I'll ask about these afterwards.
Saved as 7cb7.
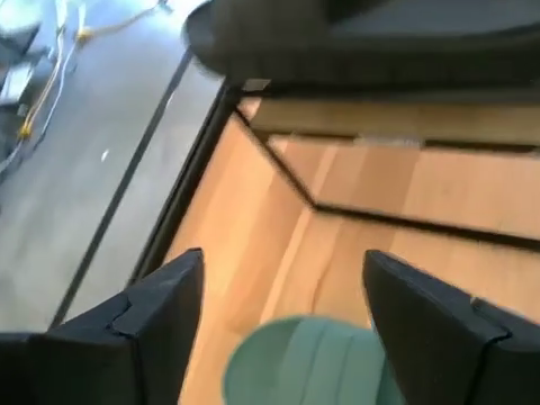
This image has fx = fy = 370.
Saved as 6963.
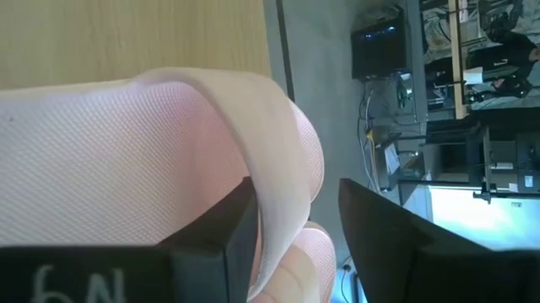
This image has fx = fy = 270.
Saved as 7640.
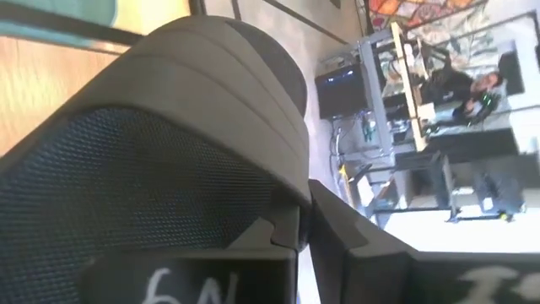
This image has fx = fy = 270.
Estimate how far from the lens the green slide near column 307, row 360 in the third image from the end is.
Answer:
about 26.1 centimeters
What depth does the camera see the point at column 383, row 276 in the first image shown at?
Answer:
about 9.6 centimeters
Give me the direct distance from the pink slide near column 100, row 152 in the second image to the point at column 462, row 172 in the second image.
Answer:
about 378.5 centimeters
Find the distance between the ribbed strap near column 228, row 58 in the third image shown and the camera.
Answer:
about 11.4 centimeters
